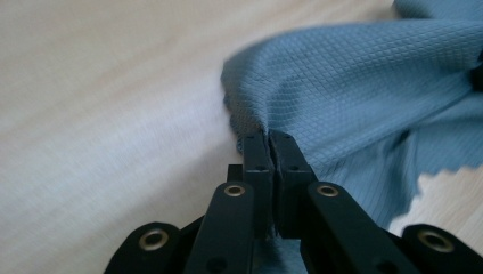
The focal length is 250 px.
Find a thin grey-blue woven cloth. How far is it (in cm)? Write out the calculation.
Position in the image: (359, 87)
Endpoints: (345, 25), (401, 213)
Span in the image = √((401 − 345)² + (213 − 25)²) = 196 px
Physical span ≈ 9.4 cm
Depth = focal length × physical span / span in the image = 250 × 9.4 / 196 = 12.0 cm
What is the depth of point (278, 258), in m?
0.090
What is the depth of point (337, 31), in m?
0.123
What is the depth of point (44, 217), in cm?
10.7
